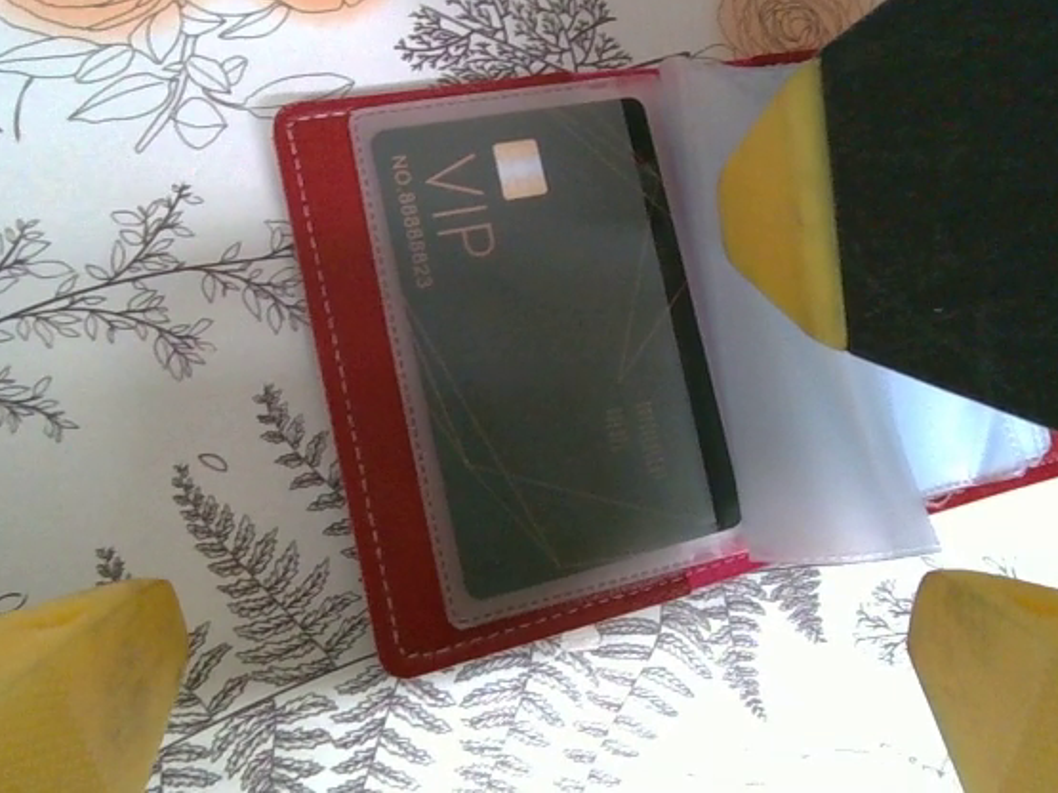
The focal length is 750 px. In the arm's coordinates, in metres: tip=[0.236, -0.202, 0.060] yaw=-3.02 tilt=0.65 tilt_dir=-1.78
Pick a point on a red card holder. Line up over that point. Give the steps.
Red card holder: pixel (418, 639)
Where the gripper would land: (497, 566)
Offset right in the picture ≈ -0.013 m
Offset up in the picture ≈ -0.011 m
Picture right, in the arm's axes = (cos(yaw), sin(yaw)) = (cos(-3.02), sin(-3.02)) = (-0.993, -0.121)
Picture up, in the arm's axes = (-sin(yaw), cos(yaw)) = (0.121, -0.993)
Move = offset right * picture right + offset up * picture up = -0.013 * (-0.993, -0.121) + (-0.011) * (0.121, -0.993) = (0.012, 0.012) m
Goal = tip + move = (0.236, -0.202) + (0.012, 0.012) = (0.248, -0.190) m
Distance to move = sqrt(0.012^2 + 0.012^2) = 0.017 m
Lined up before moving (within 0.02 m)? 0.017 < 0.02, so yes
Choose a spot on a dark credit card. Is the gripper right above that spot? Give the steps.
Dark credit card: pixel (578, 435)
Where the gripper would land: (497, 566)
Offset right in the picture ≈ 0.015 m
Offset up in the picture ≈ 0.023 m
Picture right, in the arm's axes = (cos(yaw), sin(yaw)) = (cos(-3.02), sin(-3.02)) = (-0.993, -0.121)
Picture up, in the arm's axes = (-sin(yaw), cos(yaw)) = (0.121, -0.993)
Move = offset right * picture right + offset up * picture up = 0.015 * (-0.993, -0.121) + 0.023 * (0.121, -0.993) = (-0.012, -0.025) m
Goal = tip + move = (0.236, -0.202) + (-0.012, -0.025) = (0.224, -0.227) m
Distance to move = sqrt((-0.012)^2 + (-0.025)^2) = 0.028 m
Lined up (within 0.02 m)? 0.028 >= 0.02, so no
